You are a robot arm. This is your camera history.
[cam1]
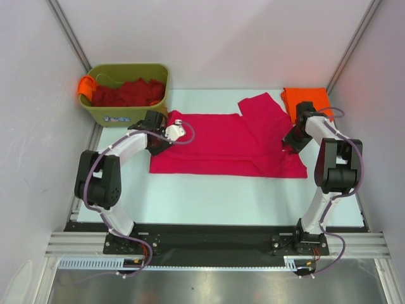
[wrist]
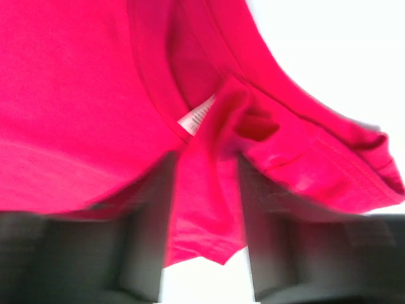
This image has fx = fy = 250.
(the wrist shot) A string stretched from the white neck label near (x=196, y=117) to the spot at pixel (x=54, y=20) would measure 10.7 centimetres.
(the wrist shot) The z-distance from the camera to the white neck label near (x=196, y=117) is 17.7 centimetres.
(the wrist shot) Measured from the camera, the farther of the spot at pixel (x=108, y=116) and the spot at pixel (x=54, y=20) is the spot at pixel (x=108, y=116).
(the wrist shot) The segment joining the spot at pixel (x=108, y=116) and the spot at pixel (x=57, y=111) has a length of 3.9 centimetres.
